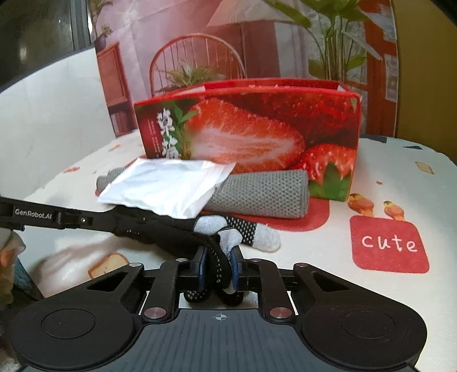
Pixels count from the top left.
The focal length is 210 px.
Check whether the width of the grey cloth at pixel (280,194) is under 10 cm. yes
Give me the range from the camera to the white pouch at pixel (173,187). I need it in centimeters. 25 cm
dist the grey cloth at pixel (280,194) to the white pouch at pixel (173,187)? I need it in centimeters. 12 cm
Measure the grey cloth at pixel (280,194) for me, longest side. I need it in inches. 4 in
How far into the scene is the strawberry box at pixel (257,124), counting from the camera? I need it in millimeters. 233 mm
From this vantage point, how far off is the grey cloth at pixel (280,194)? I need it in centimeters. 22 cm
